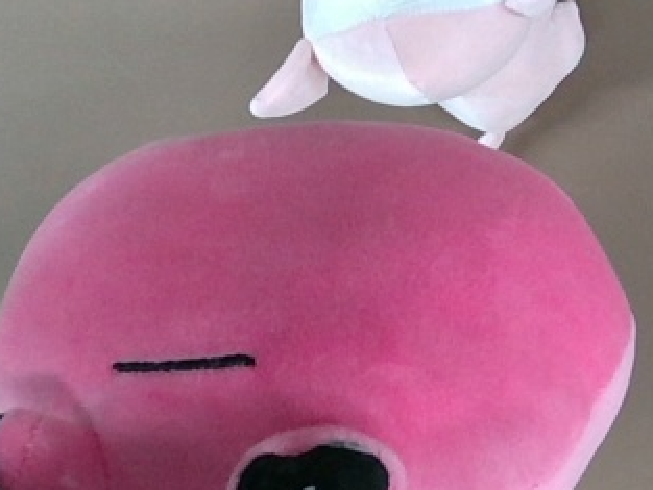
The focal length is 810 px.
nearest pick (the pink toy seen at (330, 361), the point at (614, 249)) - The pink toy seen at (330, 361).
further back: the point at (547, 284) or the point at (78, 21) - The point at (78, 21).
the point at (42, 263) z distance from camera - 183 mm.
camera depth of the point at (236, 430) - 165 mm.
how much farther the point at (236, 38) is than the point at (71, 311) - 394 mm.
spatial distance the pink toy seen at (330, 361) to the point at (547, 284) - 54 mm.
